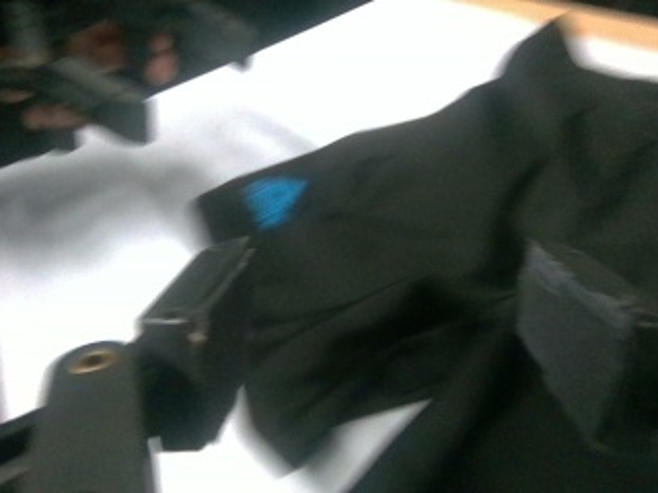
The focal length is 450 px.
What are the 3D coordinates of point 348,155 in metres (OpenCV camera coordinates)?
(0.013, -0.061, 0.298)

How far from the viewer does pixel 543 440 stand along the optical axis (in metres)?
0.161

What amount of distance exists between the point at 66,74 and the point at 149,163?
0.599 ft

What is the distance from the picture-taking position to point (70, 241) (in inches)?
12.15

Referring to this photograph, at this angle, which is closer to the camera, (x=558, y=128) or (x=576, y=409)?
(x=576, y=409)

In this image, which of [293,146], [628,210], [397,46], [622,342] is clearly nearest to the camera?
[622,342]

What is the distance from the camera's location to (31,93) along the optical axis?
0.189m

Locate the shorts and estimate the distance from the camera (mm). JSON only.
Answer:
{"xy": [525, 185], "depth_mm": 248}

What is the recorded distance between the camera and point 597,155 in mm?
252

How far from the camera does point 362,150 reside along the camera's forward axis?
0.298 metres

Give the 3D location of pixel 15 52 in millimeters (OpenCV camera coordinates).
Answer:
(-131, -81, 188)

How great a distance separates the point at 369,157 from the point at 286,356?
0.482ft

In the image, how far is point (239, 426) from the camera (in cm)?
19.4

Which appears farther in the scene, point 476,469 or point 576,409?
point 476,469

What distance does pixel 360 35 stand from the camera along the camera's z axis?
0.465 metres

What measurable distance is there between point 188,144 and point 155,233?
10.4cm

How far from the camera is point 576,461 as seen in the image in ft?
0.508

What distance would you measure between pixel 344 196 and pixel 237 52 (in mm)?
101
